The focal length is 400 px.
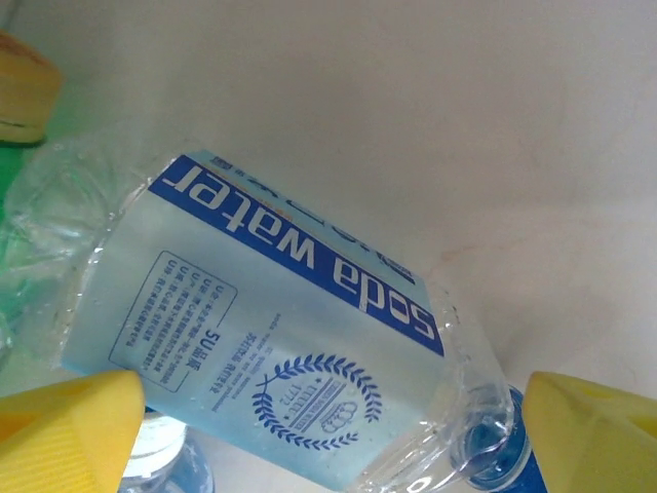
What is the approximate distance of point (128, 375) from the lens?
89mm

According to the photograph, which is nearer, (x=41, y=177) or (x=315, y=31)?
(x=41, y=177)

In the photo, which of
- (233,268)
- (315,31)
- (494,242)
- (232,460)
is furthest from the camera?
(232,460)

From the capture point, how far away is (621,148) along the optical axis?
129mm

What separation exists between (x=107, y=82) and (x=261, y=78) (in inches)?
1.82

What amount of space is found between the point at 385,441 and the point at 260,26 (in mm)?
118

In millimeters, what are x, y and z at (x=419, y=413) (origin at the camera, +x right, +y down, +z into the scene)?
(23, 41, 99)

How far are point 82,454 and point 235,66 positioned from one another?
104mm

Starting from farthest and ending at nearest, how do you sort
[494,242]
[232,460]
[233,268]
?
[232,460]
[494,242]
[233,268]

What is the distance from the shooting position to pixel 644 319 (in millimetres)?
150

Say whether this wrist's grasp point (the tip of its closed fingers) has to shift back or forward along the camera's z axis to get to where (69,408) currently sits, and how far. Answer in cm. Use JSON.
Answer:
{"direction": "back", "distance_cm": 2.3}

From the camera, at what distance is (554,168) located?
131 mm

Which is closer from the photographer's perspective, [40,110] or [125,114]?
[40,110]

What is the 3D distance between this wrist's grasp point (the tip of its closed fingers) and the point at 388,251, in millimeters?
59

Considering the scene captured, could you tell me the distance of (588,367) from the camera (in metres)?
0.157

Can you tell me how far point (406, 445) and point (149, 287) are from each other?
75 mm

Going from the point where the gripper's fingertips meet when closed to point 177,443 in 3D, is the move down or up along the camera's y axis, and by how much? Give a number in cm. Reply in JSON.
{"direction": "down", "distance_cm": 2.3}

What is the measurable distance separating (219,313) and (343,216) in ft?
0.204

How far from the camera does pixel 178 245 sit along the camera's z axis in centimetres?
8.3

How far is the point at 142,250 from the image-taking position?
3.24 inches

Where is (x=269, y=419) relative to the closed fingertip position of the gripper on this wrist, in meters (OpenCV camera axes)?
(-0.015, 0.007, 0.001)

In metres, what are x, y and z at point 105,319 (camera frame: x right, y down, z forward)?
(-0.048, 0.016, 0.087)

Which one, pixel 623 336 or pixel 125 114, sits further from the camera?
pixel 623 336

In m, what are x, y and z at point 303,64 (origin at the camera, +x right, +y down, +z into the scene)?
(-0.007, -0.054, 0.119)

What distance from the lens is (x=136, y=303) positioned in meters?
0.085

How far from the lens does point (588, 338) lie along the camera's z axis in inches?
6.01

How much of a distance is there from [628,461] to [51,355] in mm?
115
